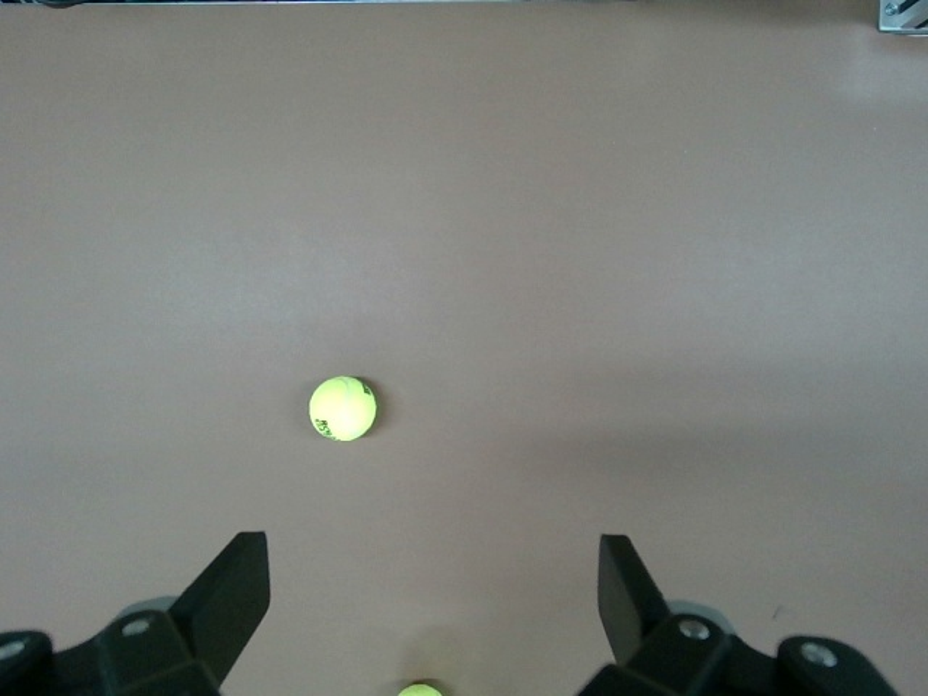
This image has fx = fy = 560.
the tennis ball near (x=342, y=405) forward separation from the jaw tips along the gripper's axis: 402 mm.
L/R of the tennis ball near (x=342, y=405) w.r.t. gripper: Left.
